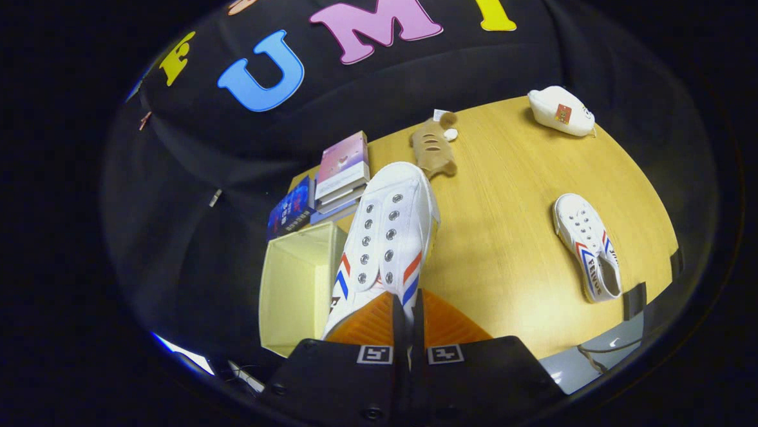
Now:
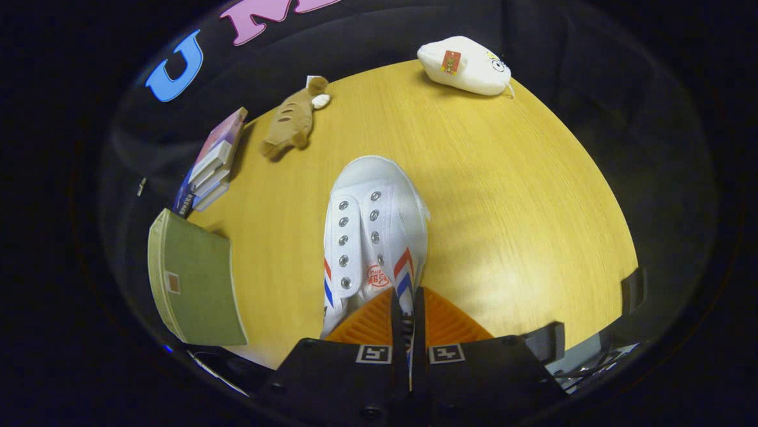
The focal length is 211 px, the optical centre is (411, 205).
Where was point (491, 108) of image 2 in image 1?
[584, 146]
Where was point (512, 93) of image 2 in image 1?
[595, 133]
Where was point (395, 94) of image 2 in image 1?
[513, 133]
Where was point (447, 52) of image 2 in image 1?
[560, 105]
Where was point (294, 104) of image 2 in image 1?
[433, 135]
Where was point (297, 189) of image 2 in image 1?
[461, 208]
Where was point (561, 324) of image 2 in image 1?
[644, 283]
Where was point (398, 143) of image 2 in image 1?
[537, 174]
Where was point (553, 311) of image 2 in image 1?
[636, 274]
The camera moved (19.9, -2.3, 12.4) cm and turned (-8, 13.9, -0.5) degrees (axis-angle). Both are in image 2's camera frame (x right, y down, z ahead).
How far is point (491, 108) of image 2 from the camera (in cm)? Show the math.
In image 1: (584, 146)
Lens distortion: too large to triangulate
Depth ≈ 33.1 cm
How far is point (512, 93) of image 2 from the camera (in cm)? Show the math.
In image 1: (595, 133)
Lens distortion: too large to triangulate
Depth ≈ 33.8 cm
